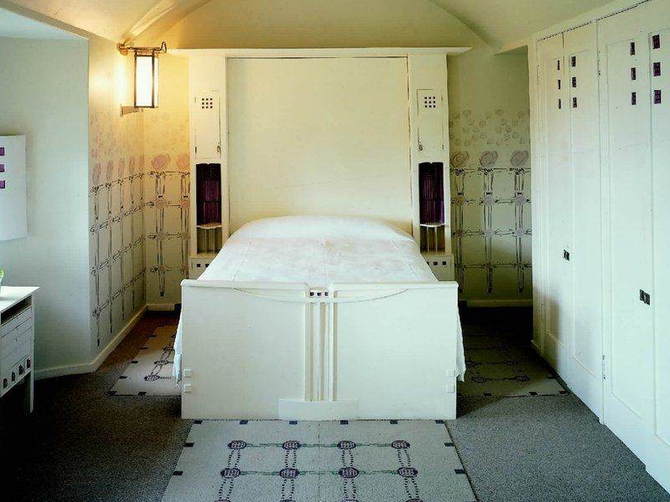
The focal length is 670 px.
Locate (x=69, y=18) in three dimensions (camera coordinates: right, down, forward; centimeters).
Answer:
(-142, -124, 354)

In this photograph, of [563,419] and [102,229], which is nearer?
[563,419]

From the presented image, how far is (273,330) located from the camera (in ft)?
10.9

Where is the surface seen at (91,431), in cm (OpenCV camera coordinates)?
(-118, 88, 322)

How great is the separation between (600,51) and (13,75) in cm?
313

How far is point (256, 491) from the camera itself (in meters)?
2.68

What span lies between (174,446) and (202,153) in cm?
262

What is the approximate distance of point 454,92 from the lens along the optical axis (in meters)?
5.40

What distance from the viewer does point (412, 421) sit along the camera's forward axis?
334 cm

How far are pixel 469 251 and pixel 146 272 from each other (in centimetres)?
269

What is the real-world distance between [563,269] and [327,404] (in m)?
1.62

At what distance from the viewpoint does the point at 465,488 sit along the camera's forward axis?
107 inches

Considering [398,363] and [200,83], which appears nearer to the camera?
[398,363]

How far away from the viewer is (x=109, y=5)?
3.77 metres

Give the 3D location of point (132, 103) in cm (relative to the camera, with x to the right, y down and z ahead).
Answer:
(-142, -104, 466)

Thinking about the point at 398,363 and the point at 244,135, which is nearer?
the point at 398,363

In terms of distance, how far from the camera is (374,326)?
3336 mm

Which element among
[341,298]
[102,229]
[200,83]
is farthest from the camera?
[200,83]

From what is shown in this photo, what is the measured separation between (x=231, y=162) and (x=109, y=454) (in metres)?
2.74

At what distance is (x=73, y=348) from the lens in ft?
13.2

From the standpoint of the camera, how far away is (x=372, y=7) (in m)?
5.31

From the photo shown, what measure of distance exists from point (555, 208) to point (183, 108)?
3.00 meters

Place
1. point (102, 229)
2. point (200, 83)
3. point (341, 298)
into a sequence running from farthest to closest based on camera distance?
point (200, 83)
point (102, 229)
point (341, 298)
